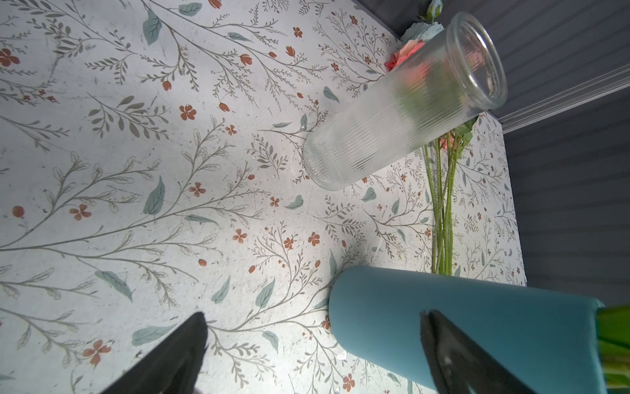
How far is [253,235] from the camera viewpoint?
0.811ft

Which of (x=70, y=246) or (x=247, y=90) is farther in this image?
(x=247, y=90)

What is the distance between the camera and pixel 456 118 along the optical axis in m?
0.17

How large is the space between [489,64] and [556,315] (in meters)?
0.16

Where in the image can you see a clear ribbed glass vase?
(399, 102)

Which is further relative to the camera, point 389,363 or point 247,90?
point 247,90

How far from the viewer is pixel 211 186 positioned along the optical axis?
23.4cm

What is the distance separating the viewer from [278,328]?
0.24 metres

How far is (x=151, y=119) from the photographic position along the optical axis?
21.8 cm

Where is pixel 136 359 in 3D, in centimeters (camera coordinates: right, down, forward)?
(-14.6, 12.4, 18.1)

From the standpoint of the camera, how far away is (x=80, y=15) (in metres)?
0.20

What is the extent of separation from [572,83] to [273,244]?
886mm

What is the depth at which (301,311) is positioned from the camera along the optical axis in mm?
258

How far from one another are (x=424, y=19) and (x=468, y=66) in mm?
458

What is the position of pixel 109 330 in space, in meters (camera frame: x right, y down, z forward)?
(-0.165, 0.099, 0.176)

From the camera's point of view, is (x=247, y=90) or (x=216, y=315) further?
(x=247, y=90)

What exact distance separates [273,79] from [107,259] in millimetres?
258

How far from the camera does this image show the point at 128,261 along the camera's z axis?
0.622ft
